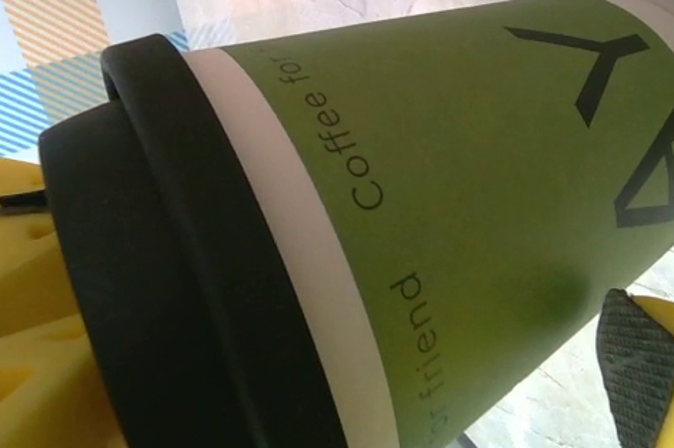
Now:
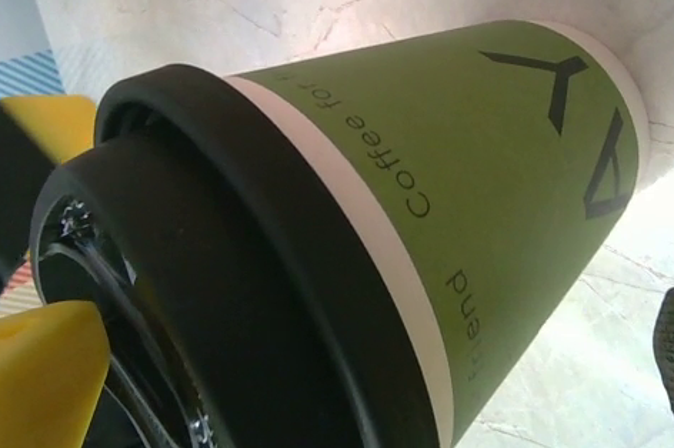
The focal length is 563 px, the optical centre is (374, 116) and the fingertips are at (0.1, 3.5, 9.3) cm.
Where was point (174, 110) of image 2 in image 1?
[119, 79]
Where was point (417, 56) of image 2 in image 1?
[426, 30]
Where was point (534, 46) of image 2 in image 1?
[583, 23]
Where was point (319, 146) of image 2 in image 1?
[255, 122]
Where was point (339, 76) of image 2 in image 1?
[321, 50]
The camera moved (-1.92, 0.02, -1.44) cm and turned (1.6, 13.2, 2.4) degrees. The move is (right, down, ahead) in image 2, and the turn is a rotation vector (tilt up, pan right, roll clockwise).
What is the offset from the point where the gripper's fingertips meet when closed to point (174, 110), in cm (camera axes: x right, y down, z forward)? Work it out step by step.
Same point in image 1: (119, 79)
Lens distortion: small
Corrected for the turn = (119, 79) rotated by (-1.6, -13.2, -2.4) degrees = (-60, 106)
Shift in x = -60 - 174 = -234 px
Pixels from centre = -60 - 374 = -434 px
Depth = (focal length × move right - pixels from centre × move ahead) / shift = (563 × (-1.92) - (-434) × (-1.44)) / (-234) = (-1080.96 - 624.96) / (-234) = -1705.92 / (-234) = 7.3 cm
Right of the camera = (x - centre x) × depth / focal length = (174 - 374) × 7.3 / 563 = -2.6 cm
Down from the camera = (y - centre y) × depth / focal length = (110 - 116) × 7.3 / 563 = -0.1 cm
From the fingertips = (right, down, depth) - fingertips = (-2.6, -0.1, 7.3) - (0.1, 3.5, 9.3) = (-2.7, -3.6, -2.0) cm
Between the fingers? no
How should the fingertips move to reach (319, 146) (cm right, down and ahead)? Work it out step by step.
Same point in image 1: (255, 122)
Lens distortion: small
Corrected for the turn = (255, 122) rotated by (-1.6, -13.2, -2.4) degrees = (110, 147)
Shift in x = 110 - 319 = -209 px
Pixels from centre = 110 - 374 = -264 px
Depth = (focal length × move right - pixels from centre × move ahead) / shift = (563 × (-1.92) - (-264) × (-1.44)) / (-209) = (-1080.96 - 380.16) / (-209) = -1461.12 / (-209) = 7.0 cm
Right of the camera = (x - centre x) × depth / focal length = (319 - 374) × 7.0 / 563 = -0.7 cm
Down from the camera = (y - centre y) × depth / focal length = (146 - 116) × 7.0 / 563 = 0.4 cm
From the fingertips = (right, down, depth) - fingertips = (-0.7, 0.4, 7.0) - (0.1, 3.5, 9.3) = (-0.8, -3.1, -2.3) cm
Between the fingers? no
